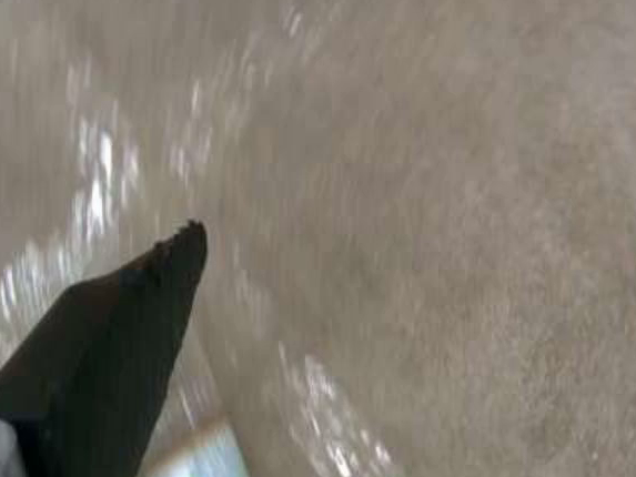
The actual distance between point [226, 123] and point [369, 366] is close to 17.6 cm.
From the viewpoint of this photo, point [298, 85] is 44.3 cm away.
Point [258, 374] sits 39.2 cm from the camera.
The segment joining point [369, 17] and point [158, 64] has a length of 17.5 cm.
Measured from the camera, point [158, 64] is 42.5 cm away.
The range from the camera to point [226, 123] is 42.6 cm.
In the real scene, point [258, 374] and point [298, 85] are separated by 17.4 cm, point to point.
